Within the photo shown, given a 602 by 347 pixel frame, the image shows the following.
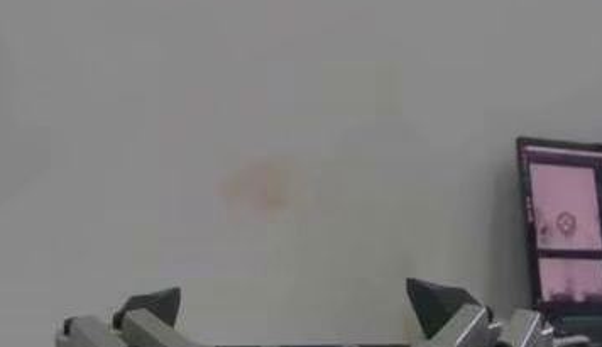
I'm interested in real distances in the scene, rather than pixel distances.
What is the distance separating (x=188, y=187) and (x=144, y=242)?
0.087m

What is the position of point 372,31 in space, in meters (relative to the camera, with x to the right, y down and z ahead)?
(0.096, -0.191, 0.755)

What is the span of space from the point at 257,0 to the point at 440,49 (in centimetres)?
26.3

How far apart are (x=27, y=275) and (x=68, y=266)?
1.84 inches

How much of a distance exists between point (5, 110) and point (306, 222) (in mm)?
393

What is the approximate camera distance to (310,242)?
735mm

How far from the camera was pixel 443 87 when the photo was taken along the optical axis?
0.784 m

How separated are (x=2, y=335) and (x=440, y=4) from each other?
706mm

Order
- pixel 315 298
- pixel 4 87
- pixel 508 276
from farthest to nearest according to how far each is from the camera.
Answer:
pixel 508 276, pixel 315 298, pixel 4 87

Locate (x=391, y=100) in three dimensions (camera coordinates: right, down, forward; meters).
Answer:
(0.121, -0.099, 0.763)

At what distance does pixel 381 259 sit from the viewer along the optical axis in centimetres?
76.1

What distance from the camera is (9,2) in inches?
25.03

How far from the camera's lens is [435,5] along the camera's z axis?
0.779 m

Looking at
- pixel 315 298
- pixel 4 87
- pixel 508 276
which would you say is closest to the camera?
pixel 4 87

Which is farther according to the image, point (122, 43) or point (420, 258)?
point (420, 258)

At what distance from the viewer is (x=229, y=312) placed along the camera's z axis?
70.7cm

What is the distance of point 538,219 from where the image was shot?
759mm

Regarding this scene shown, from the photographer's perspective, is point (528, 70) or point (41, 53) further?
point (528, 70)

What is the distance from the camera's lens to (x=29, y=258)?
644mm

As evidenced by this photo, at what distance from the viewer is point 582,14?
84.5cm

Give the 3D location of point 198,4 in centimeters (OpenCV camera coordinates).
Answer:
(-13.0, -21.3, 69.4)

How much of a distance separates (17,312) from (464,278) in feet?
1.911

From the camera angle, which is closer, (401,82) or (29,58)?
(29,58)
